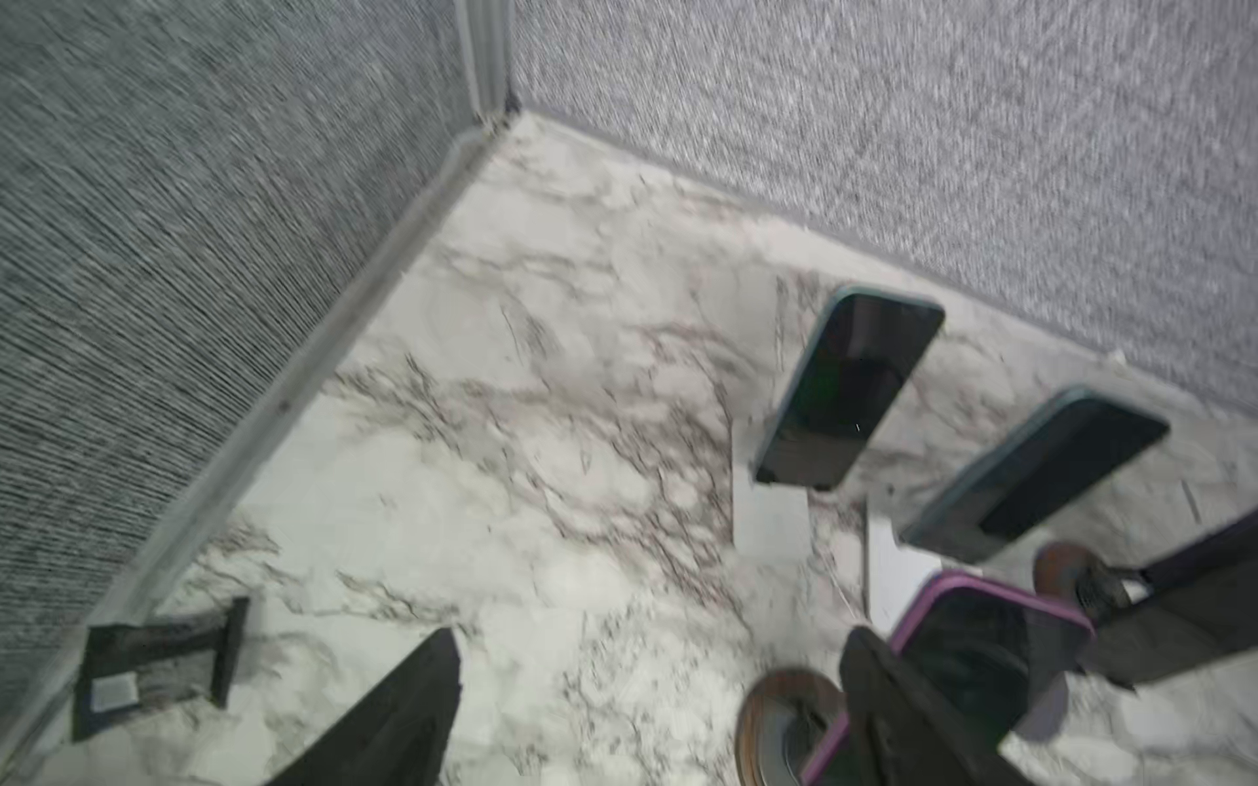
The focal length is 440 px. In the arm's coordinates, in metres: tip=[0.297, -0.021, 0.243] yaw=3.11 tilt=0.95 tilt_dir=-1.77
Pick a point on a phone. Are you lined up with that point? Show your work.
Phone: pixel (875, 329)
Going straight down, the gripper lands at: (568, 641)
Error right in the image ~ 0.152 m
Error up in the image ~ 0.149 m
Image right, in the arm's axes = (cos(yaw), sin(yaw)) = (cos(3.11), sin(3.11)) = (-1.000, 0.032)
Image up, in the arm's axes = (-sin(yaw), cos(yaw)) = (-0.032, -1.000)
Move = error right * image right + error up * image up = 0.152 * (-1.000, 0.032) + 0.149 * (-0.032, -1.000) = (-0.157, -0.144) m
New position = tip + move = (0.297, -0.021) + (-0.157, -0.144) = (0.140, -0.165) m
Distance to move = sqrt((-0.157)**2 + (-0.144)**2) = 0.213 m
Lined up (within 0.02 m)? 0.213 >= 0.02, so no
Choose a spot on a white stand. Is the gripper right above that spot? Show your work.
White stand: pixel (770, 509)
Going straight down, the gripper lands at: (568, 641)
Error right in the image ~ 0.156 m
Error up in the image ~ 0.089 m
Image right, in the arm's axes = (cos(yaw), sin(yaw)) = (cos(3.11), sin(3.11)) = (-1.000, 0.032)
Image up, in the arm's axes = (-sin(yaw), cos(yaw)) = (-0.032, -1.000)
Move = error right * image right + error up * image up = 0.156 * (-1.000, 0.032) + 0.089 * (-0.032, -1.000) = (-0.159, -0.084) m
New position = tip + move = (0.297, -0.021) + (-0.159, -0.084) = (0.138, -0.105) m
Distance to move = sqrt((-0.159)**2 + (-0.084)**2) = 0.180 m
Lined up (within 0.02 m)? 0.180 >= 0.02, so no
